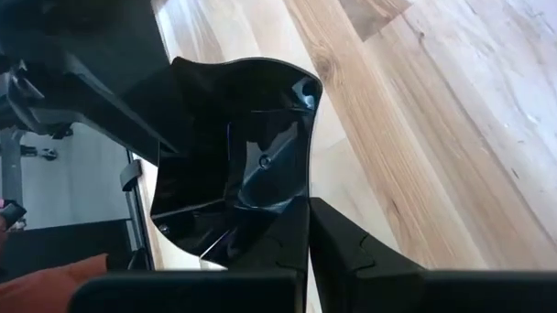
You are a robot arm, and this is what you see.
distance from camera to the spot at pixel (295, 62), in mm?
268

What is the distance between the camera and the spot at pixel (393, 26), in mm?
214

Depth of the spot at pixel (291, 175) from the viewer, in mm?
127

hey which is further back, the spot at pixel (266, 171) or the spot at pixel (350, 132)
spot at pixel (350, 132)

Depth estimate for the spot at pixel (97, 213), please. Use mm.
2495

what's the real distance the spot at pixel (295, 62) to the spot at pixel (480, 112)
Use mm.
151

